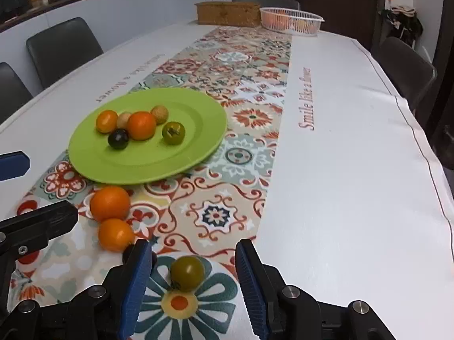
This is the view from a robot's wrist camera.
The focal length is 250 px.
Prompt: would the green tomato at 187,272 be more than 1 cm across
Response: yes

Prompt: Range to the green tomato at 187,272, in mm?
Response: Approximately 173 mm.

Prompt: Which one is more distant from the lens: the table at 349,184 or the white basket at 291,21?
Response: The white basket is the farther one.

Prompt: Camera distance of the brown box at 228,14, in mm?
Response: The depth is 810 mm.

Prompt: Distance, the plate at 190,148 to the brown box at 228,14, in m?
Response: Somewhere around 0.825 m.

